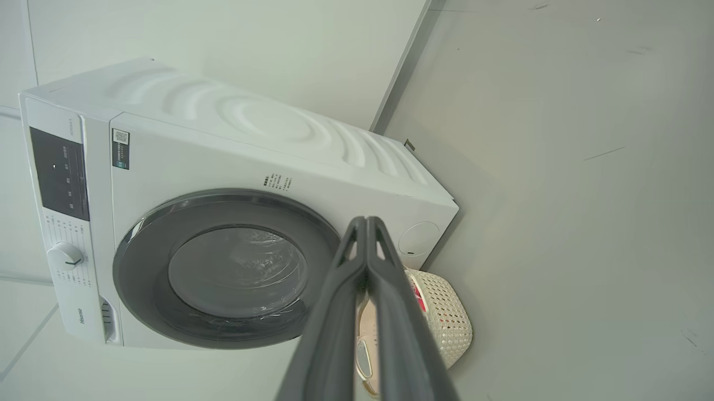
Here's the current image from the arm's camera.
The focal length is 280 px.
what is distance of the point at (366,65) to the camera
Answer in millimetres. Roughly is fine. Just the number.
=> 945
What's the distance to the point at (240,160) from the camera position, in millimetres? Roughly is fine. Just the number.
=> 474
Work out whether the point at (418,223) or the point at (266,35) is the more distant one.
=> point at (266,35)
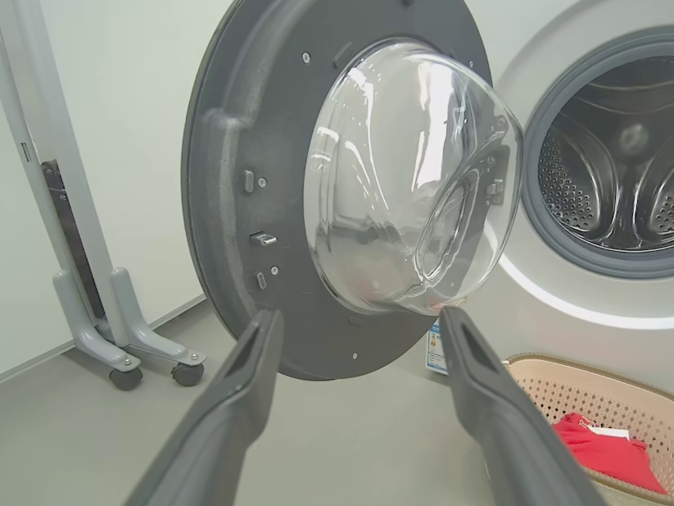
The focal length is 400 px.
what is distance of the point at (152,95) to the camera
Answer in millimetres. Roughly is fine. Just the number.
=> 896
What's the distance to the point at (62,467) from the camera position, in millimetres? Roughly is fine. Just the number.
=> 498
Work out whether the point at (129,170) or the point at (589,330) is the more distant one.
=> point at (129,170)
